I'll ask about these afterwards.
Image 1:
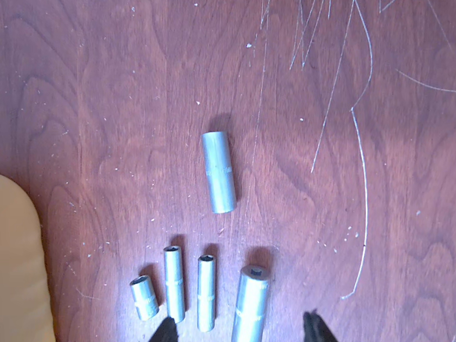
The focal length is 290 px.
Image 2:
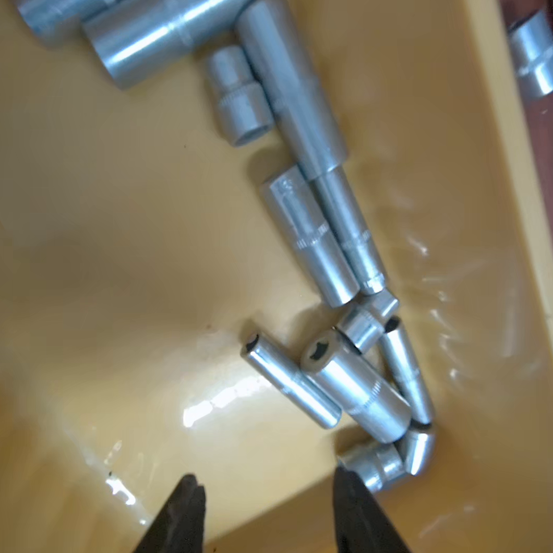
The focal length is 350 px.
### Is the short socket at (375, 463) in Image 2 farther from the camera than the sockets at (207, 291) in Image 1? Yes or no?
no

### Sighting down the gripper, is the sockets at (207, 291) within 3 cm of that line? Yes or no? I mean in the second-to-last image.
no

